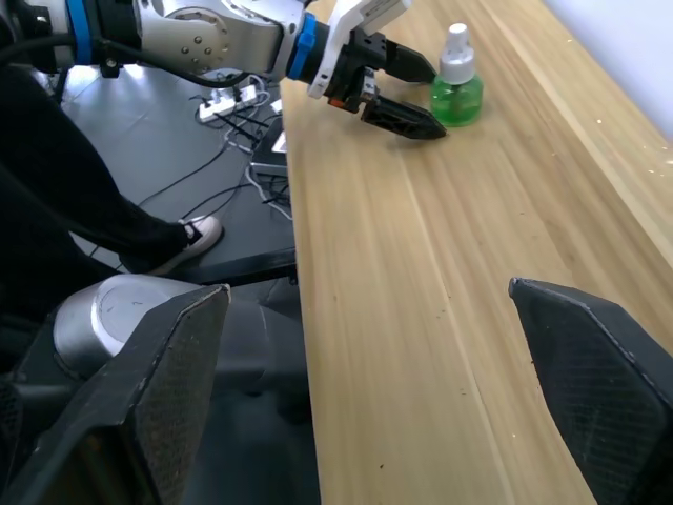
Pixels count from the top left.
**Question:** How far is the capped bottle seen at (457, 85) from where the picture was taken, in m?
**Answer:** Approximately 0.323m

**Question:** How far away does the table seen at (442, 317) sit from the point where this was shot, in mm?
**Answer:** Approximately 257mm

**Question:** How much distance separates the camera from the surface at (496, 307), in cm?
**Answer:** Approximately 25.3cm

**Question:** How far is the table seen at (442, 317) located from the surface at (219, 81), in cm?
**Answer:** Approximately 25.0cm

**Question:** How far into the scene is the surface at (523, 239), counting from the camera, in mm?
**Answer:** Approximately 275mm

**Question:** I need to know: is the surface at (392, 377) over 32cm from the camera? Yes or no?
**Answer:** No

